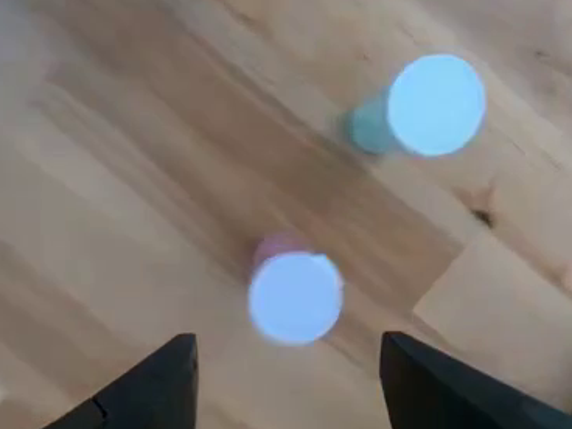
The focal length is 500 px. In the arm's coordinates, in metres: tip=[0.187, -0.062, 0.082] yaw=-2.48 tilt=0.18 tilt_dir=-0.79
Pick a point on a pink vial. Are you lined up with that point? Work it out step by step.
Pink vial: pixel (296, 294)
Where the gripper would land: (291, 313)
Gap right in the picture ≈ 0.001 m
Gap up in the picture ≈ 0.006 m
Picture right, in the arm's axes = (cos(yaw), sin(yaw)) = (cos(-2.48), sin(-2.48)) = (-0.789, -0.614)
Picture up, in the arm's axes = (-sin(yaw), cos(yaw)) = (0.614, -0.789)
Move = gap right × picture right + gap up × picture up = 0.001 × (-0.789, -0.614) + 0.006 × (0.614, -0.789) = (0.003, -0.005) m
Goal = tip + move = (0.187, -0.062) + (0.003, -0.005) = (0.190, -0.067) m
Length of the move = √(0.003² + (-0.005)²) = 0.006 m
Lined up (within 0.02 m)? 0.006 < 0.02, so yes
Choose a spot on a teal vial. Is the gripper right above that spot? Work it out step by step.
Teal vial: pixel (423, 106)
Where the gripper would land: (291, 313)
Gap right in the picture ≈ 0.034 m
Gap up in the picture ≈ 0.056 m
Picture right, in the arm's axes = (cos(yaw), sin(yaw)) = (cos(-2.48), sin(-2.48)) = (-0.789, -0.614)
Picture up, in the arm's axes = (-sin(yaw), cos(yaw)) = (0.614, -0.789)
Move = gap right × picture right + gap up × picture up = 0.034 × (-0.789, -0.614) + 0.056 × (0.614, -0.789) = (0.008, -0.065) m
Goal = tip + move = (0.187, -0.062) + (0.008, -0.065) = (0.195, -0.127) m
Length of the move = √(0.008² + (-0.065)²) = 0.065 m
Lined up (within 0.02 m)? 0.065 ≥ 0.02, so no
